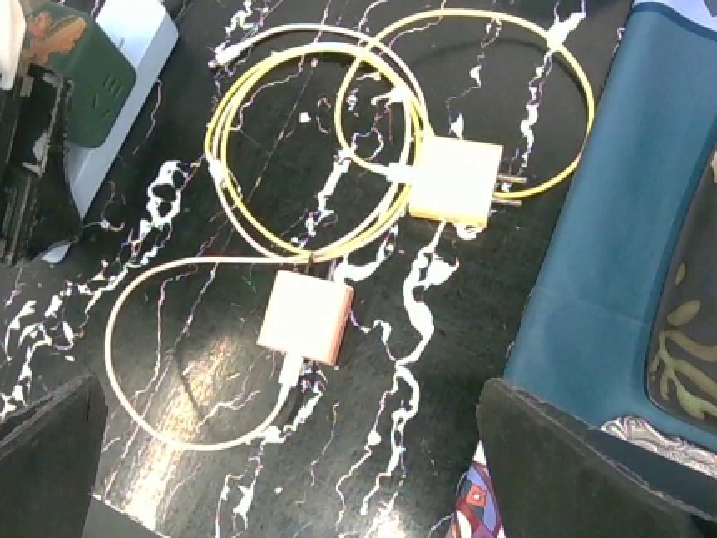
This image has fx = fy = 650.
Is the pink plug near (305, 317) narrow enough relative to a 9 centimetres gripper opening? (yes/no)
yes

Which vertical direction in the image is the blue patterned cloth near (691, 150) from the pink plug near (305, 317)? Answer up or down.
up

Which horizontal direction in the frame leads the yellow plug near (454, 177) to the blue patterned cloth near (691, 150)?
right

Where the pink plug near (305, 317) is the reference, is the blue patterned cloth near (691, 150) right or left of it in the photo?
right

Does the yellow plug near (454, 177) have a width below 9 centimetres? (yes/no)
yes

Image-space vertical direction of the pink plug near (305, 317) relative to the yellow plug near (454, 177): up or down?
down

